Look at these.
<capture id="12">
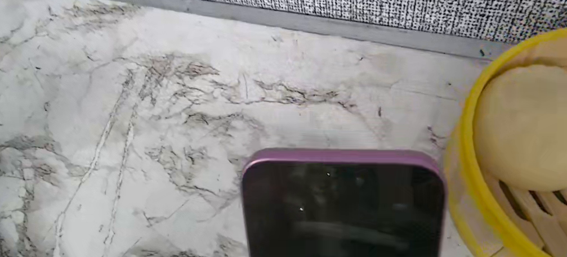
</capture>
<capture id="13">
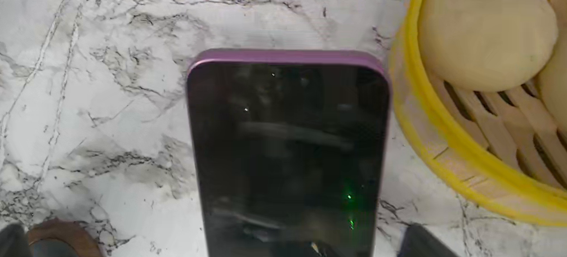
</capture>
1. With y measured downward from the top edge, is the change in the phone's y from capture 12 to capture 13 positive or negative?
negative
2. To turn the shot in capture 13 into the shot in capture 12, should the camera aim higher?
yes
